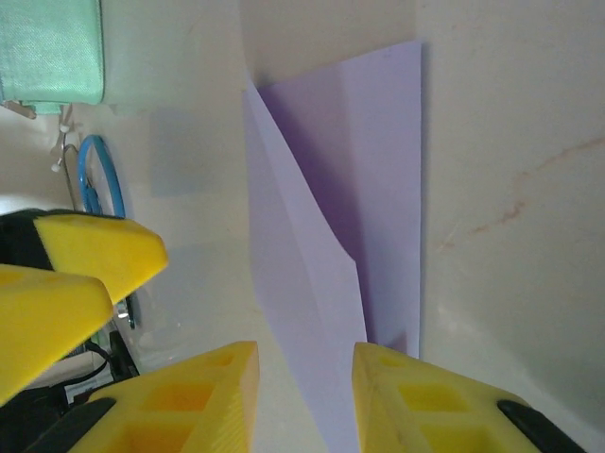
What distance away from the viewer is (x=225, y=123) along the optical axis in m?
0.183

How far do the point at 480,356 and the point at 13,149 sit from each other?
25.04 inches

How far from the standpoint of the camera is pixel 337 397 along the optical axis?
15.0 cm

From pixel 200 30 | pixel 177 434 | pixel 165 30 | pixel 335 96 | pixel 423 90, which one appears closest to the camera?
pixel 177 434

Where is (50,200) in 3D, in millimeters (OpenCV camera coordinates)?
(-390, -41, 574)

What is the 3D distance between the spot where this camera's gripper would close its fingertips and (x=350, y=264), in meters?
0.045

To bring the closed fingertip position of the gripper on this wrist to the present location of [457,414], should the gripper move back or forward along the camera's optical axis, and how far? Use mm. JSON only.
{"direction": "back", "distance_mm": 34}

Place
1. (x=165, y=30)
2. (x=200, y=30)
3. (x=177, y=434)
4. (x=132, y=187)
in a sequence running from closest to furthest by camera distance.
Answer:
(x=177, y=434), (x=200, y=30), (x=165, y=30), (x=132, y=187)

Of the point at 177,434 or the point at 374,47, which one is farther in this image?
the point at 374,47

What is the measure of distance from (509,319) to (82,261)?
17.3cm

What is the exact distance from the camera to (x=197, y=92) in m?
0.201

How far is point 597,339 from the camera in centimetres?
7.7

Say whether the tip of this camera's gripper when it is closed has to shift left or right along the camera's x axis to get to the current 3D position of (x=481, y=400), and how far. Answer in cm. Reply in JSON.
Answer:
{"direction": "right", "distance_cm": 3.0}

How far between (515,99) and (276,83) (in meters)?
0.091

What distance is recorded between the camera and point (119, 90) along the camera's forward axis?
1.030ft

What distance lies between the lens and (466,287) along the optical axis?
0.098m

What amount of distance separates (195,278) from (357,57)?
184 millimetres

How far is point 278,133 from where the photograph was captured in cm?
15.1

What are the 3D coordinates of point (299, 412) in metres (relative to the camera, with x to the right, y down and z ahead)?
(-0.001, 0.088, 0.175)

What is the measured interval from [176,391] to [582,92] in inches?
3.89

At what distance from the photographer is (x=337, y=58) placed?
0.391ft

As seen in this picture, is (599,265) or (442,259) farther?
(442,259)

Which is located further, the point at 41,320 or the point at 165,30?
the point at 165,30

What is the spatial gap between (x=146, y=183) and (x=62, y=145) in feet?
1.121

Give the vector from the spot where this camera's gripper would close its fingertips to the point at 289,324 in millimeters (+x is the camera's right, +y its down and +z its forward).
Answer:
(-6, 11, 74)

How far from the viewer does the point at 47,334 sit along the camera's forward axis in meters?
0.109

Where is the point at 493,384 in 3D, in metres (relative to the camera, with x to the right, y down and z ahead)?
(0.051, 0.042, 0.097)
